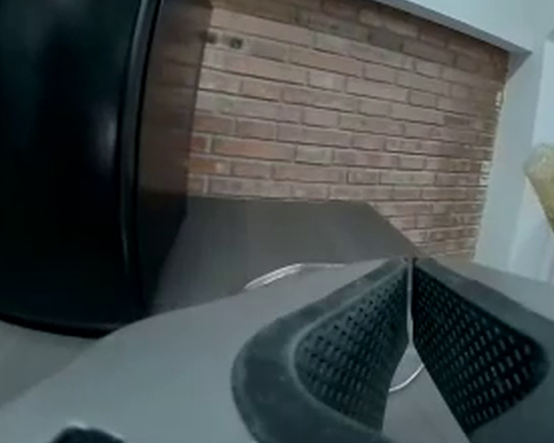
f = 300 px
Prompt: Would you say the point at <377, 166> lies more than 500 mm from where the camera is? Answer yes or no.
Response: Yes.

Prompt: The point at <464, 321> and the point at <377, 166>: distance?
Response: 987 mm.

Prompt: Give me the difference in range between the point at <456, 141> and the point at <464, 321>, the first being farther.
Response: 928 mm.

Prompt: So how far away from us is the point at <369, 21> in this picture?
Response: 797 mm.

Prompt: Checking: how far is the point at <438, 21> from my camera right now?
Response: 743 mm.

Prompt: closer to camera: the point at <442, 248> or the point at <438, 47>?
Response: The point at <438, 47>.

